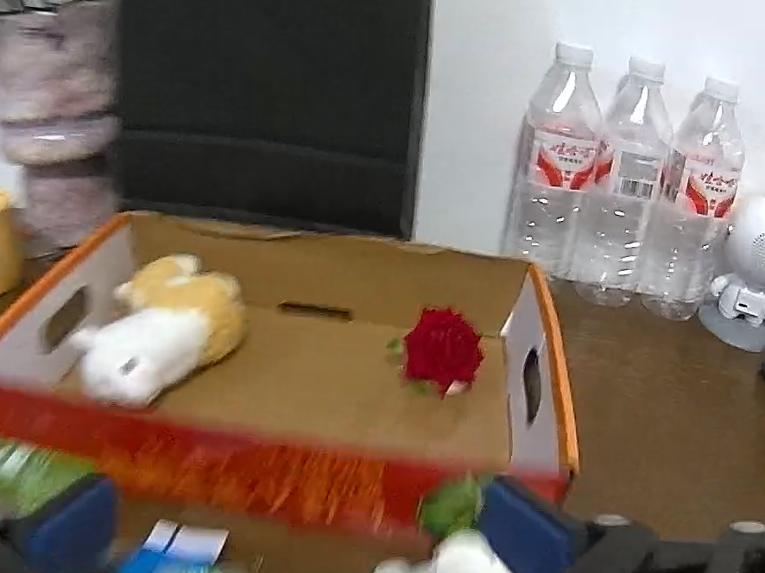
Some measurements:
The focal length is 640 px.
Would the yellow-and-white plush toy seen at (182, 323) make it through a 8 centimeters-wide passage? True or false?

False

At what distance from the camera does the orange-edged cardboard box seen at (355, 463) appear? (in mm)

Roughly 287 millimeters

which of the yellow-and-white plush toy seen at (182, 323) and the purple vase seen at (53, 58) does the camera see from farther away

The purple vase

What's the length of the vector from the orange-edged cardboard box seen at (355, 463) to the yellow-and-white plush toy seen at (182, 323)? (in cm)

Roughly 17.2 centimeters

